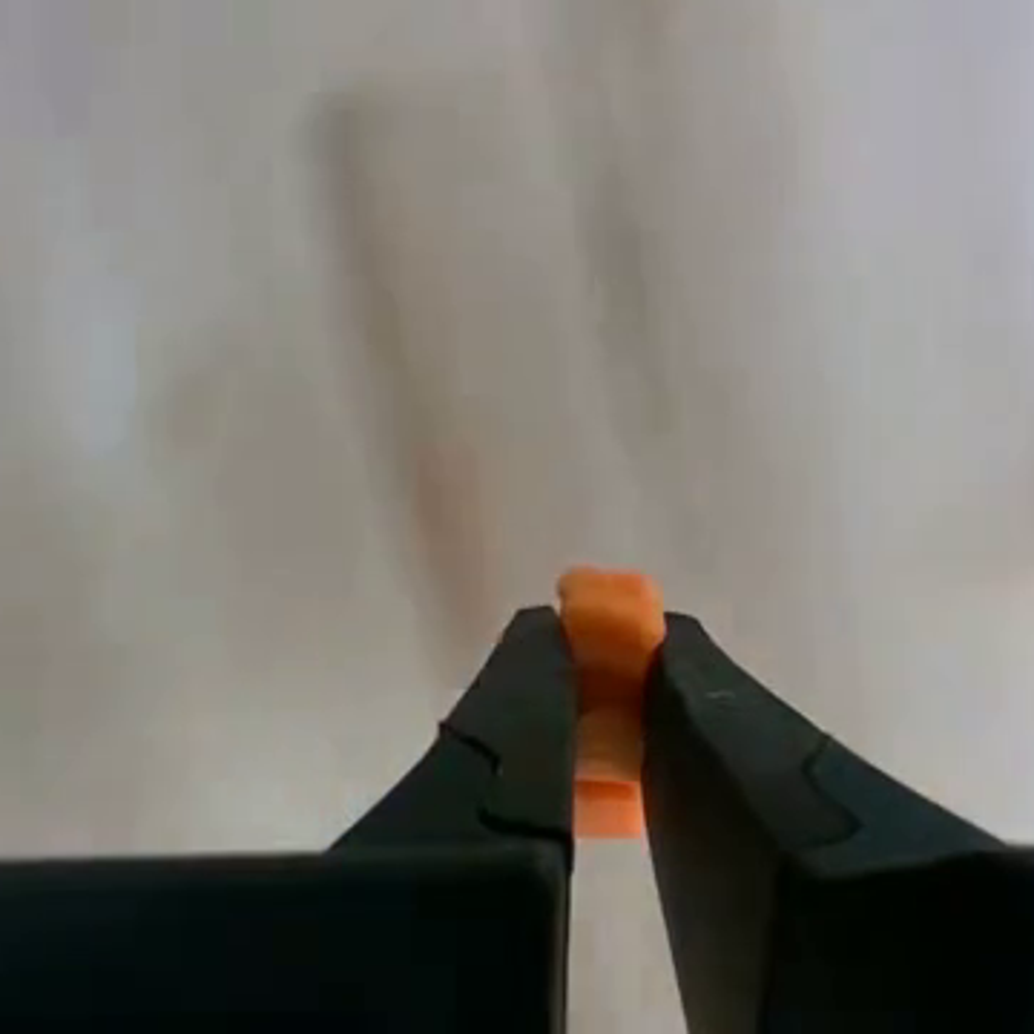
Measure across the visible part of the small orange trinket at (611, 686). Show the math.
True size ≈ 3.1 cm
Endpoints: (611, 570), (611, 837)
Size in pixels = 837 - 570 = 267 px
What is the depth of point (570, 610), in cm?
10.0
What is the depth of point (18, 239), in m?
0.144
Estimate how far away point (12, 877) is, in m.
0.036
